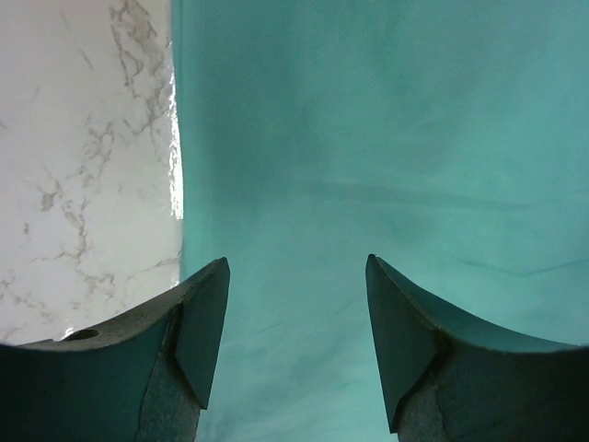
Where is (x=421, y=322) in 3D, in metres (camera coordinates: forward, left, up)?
(0.083, -0.028, -0.023)

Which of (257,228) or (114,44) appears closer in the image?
(114,44)

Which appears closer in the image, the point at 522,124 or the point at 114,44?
the point at 114,44

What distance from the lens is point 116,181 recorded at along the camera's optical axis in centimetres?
17.4

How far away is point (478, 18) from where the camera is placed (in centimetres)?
15.4

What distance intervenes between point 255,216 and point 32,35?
119 millimetres

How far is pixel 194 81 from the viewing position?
154 mm

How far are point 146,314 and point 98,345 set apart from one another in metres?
0.025

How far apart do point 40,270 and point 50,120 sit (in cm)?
8.7

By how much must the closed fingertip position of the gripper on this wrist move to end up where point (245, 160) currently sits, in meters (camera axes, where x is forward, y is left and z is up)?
(0.026, 0.025, 0.049)

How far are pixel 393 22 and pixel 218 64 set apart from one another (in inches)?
2.99

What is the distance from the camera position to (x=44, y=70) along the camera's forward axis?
5.74 inches

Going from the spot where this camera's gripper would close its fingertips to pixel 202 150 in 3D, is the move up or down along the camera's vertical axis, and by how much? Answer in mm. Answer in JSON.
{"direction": "up", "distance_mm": 53}

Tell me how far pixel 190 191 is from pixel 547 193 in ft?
0.655

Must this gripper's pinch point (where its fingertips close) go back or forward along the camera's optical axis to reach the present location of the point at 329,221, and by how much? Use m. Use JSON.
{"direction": "forward", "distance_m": 0.051}

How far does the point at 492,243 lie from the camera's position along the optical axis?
22.1cm

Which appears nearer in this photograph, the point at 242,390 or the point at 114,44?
the point at 114,44

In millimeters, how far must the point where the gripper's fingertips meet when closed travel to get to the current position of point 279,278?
70

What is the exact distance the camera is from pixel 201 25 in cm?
14.4

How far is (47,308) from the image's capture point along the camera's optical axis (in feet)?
0.687

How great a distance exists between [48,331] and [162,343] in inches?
7.54

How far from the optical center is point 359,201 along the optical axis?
0.640 ft

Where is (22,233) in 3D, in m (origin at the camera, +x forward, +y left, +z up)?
(0.183, 0.142, -0.006)

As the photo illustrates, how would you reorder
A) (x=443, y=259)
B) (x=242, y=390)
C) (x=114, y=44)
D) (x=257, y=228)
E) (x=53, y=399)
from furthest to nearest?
(x=242, y=390) → (x=443, y=259) → (x=257, y=228) → (x=114, y=44) → (x=53, y=399)

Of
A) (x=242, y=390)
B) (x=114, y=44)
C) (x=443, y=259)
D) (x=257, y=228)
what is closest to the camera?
(x=114, y=44)

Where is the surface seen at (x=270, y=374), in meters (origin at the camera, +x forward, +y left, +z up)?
(0.264, 0.022, -0.112)

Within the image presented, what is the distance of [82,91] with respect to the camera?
0.152m
